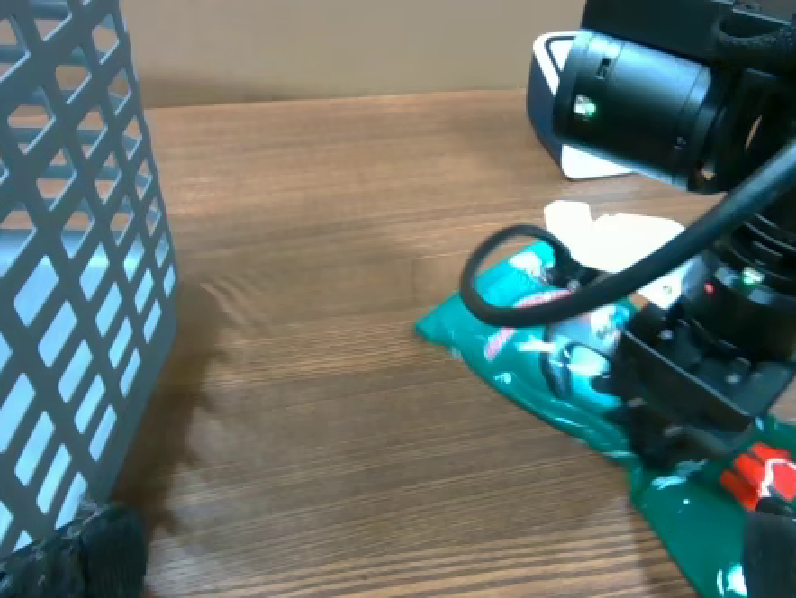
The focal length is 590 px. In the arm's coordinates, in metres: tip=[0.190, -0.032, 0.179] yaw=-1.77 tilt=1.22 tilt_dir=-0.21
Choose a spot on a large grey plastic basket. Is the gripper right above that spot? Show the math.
Large grey plastic basket: at (22, 269)
Where the gripper would land: below the picture
Gap right in the picture ≈ -0.140 m
Gap up in the picture ≈ 0.105 m
Picture right, in the arm's axes = (cos(yaw), sin(yaw)) = (cos(-1.77), sin(-1.77)) = (-0.198, -0.980)
Picture up, in the arm's axes = (-sin(yaw), cos(yaw)) = (0.980, -0.198)
Move = gap right * picture right + gap up * picture up = -0.140 * (-0.198, -0.980) + 0.105 * (0.980, -0.198) = (0.131, 0.116) m
Goal = tip + move = (0.190, -0.032) + (0.131, 0.116) = (0.321, 0.084) m
Length of the move = sqrt(0.131^2 + 0.116^2) = 0.175 m
Lined up (within 0.02 m)? 0.175 >= 0.02, so no
